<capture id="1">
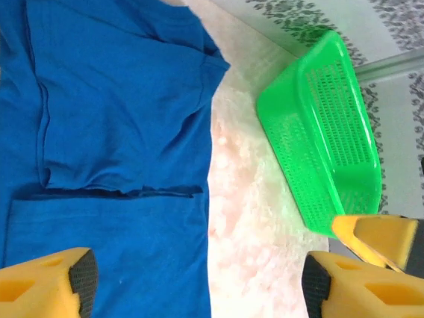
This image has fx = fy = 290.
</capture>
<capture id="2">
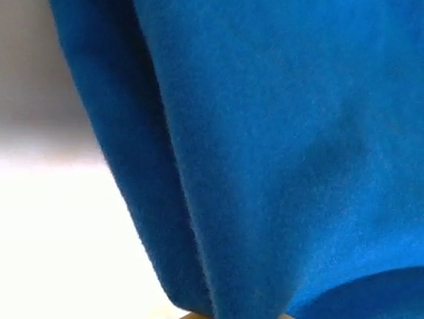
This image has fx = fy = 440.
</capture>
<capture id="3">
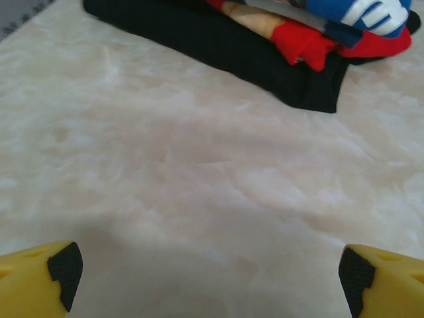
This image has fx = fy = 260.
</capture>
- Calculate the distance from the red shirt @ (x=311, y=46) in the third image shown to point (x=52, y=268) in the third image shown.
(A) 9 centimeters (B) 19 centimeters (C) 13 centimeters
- B
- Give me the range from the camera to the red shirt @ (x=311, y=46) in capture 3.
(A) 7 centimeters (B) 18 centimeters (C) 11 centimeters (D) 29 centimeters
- B
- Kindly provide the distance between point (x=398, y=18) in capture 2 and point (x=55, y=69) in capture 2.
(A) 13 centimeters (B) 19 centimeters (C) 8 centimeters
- B
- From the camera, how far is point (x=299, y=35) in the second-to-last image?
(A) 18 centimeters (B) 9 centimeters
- A
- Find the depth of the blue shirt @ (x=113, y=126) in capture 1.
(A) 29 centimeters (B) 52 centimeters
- A
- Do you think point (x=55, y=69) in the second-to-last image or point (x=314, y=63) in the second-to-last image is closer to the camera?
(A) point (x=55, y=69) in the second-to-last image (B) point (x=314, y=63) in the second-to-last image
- A
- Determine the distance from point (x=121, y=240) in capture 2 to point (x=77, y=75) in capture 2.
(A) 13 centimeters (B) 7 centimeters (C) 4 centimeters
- B
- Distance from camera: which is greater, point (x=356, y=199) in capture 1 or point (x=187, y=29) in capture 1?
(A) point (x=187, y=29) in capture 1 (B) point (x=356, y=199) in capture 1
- B
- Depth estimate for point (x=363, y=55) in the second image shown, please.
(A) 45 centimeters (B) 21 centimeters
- B
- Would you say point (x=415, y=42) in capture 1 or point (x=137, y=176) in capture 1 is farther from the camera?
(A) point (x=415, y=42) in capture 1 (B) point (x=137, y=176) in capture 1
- A
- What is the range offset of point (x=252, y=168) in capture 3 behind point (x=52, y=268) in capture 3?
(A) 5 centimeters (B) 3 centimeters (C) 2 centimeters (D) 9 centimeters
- D
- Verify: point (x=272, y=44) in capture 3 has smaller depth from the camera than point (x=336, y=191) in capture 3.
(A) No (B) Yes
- A
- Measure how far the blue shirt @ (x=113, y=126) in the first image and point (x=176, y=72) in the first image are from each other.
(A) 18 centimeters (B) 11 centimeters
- B
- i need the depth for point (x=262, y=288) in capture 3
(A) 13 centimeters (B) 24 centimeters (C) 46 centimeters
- A
